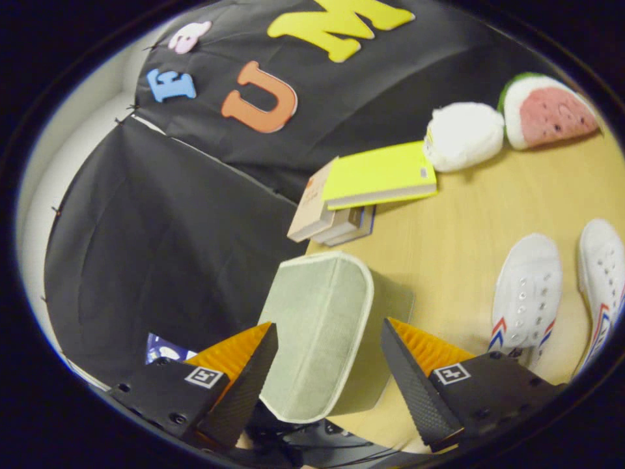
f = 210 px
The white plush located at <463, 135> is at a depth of 0.251 metres.
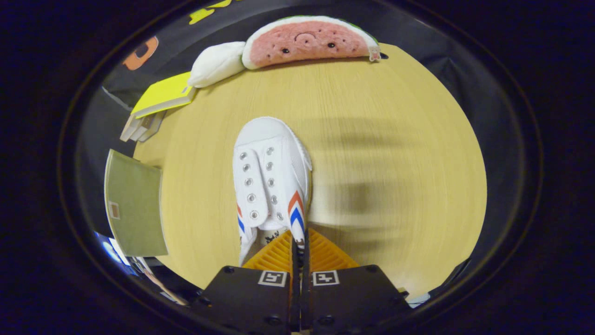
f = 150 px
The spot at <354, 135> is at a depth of 0.183 metres.
